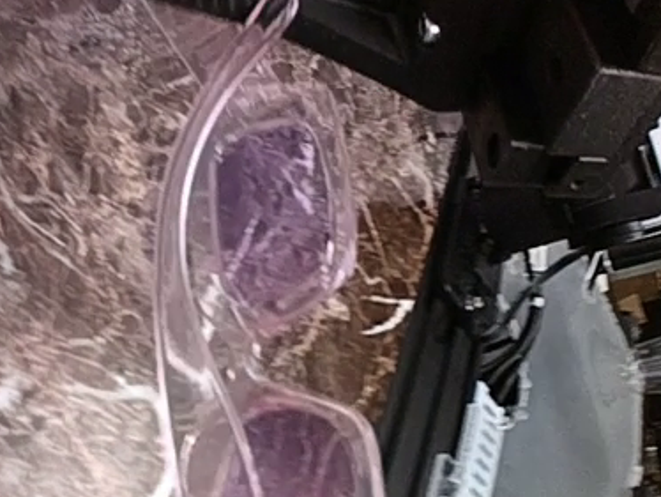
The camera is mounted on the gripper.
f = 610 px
Input: how far is it the spot at (555, 137) to the spot at (41, 294)
Use mm. Roughly is fine.
Output: 165 mm.
Input: Quick one: the spot at (555, 137) or the spot at (396, 425), which is farther out from the camera?
Output: The spot at (396, 425).
Input: i need the depth for the spot at (502, 365)
Use mm. Roughly is fine.
Output: 436 mm.
Input: What depth does the camera see the spot at (377, 115) at in mm? Roughly is fine.
Output: 398 mm.
Input: So how far is the spot at (9, 345) from the spot at (502, 365) in mm? Roughly is fine.
Output: 354 mm.
